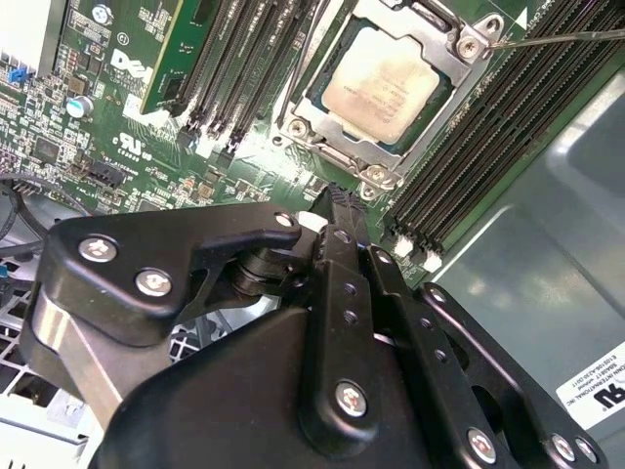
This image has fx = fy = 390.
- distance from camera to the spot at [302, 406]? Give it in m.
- 0.063 m
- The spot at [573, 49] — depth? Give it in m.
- 0.170 m
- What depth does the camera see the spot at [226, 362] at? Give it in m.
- 0.065 m
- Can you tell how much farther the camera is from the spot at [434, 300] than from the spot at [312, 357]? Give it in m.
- 0.046 m
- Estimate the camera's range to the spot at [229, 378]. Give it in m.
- 0.063 m
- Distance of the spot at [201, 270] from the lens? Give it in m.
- 0.095 m
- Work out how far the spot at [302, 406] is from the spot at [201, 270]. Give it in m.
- 0.045 m
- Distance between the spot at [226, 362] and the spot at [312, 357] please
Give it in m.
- 0.015 m
